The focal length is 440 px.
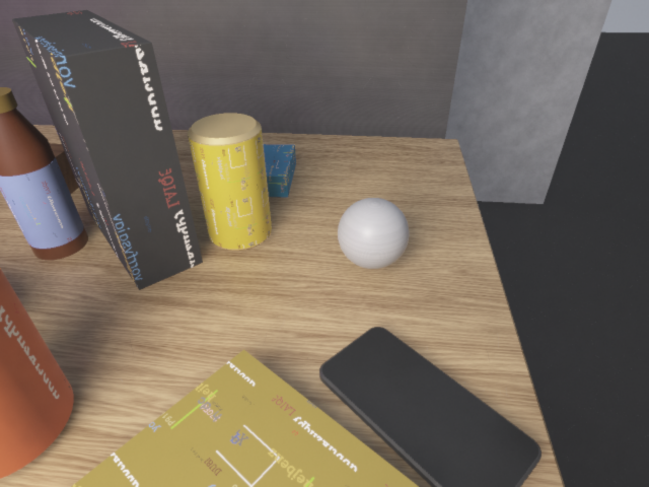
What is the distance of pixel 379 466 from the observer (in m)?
0.25

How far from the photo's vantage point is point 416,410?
297mm

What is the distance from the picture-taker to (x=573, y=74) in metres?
1.49

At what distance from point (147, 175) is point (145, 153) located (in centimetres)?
1.8

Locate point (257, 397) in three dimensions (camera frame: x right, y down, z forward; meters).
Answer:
(-0.044, 0.100, 0.288)

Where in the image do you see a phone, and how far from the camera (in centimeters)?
[428,415], 29.4 centimeters

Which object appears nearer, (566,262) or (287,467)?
(287,467)

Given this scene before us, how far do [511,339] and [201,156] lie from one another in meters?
0.30

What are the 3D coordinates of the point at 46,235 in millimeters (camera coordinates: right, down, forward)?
(-268, -7, 426)

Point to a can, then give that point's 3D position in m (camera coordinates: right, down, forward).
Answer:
[231,180], at (-0.084, -0.057, 0.398)

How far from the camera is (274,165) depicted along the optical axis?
0.54m

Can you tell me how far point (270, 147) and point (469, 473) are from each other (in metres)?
0.44

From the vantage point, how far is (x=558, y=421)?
1.05m

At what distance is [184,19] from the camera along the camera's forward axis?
765mm

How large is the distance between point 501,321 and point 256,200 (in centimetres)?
24.4

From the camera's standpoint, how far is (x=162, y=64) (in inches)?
32.12

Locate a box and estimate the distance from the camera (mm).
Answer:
(116, 137), 329 mm

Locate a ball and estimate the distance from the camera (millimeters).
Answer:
[373,233], 382 millimeters

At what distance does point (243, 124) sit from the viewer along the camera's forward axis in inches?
15.79

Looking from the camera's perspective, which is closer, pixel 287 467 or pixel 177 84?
pixel 287 467

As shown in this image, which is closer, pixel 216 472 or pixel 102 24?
pixel 216 472
